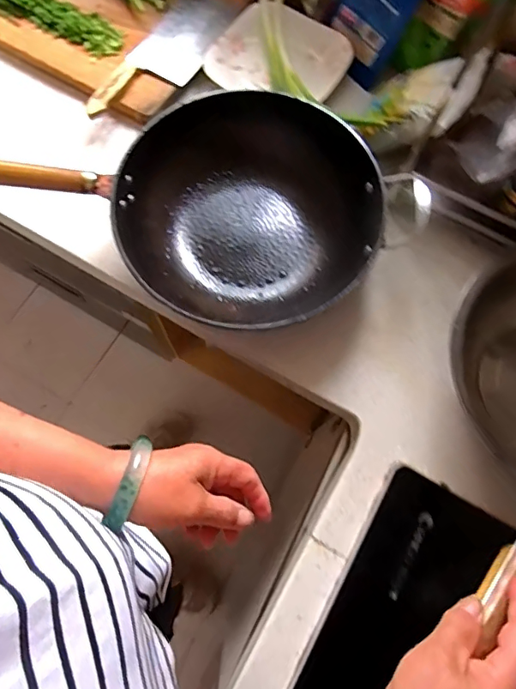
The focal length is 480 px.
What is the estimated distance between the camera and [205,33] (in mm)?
722

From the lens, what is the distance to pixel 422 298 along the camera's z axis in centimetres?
64.2

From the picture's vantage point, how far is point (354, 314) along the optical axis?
2.077 ft

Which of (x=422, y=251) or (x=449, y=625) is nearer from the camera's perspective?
(x=449, y=625)

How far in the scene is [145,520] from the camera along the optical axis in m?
0.344

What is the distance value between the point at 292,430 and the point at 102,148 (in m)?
0.851

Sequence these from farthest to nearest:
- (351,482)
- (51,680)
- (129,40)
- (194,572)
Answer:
(194,572) → (129,40) → (351,482) → (51,680)

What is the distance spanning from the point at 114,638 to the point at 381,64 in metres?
0.788

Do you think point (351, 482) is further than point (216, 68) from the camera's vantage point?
No

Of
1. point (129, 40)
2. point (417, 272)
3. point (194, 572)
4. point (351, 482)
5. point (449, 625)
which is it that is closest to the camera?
point (449, 625)

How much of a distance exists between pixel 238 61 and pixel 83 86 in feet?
0.810

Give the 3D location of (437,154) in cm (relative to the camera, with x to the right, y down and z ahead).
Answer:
(24.0, -25.4, 63.6)

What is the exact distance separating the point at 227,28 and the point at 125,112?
211 millimetres

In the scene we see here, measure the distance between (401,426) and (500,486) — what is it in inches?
4.64

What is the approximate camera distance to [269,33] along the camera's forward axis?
736 millimetres

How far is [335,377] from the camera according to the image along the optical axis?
2.040 feet

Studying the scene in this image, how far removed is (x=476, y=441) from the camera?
0.572 m

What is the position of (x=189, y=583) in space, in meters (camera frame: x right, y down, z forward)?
(-0.175, 0.606, 1.280)

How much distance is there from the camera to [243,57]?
2.411ft

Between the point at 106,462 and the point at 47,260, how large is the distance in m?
1.144

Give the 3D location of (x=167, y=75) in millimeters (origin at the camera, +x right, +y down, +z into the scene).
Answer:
(-136, -405, 703)

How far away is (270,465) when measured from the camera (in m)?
1.319

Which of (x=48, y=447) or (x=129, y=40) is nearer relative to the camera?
(x=48, y=447)
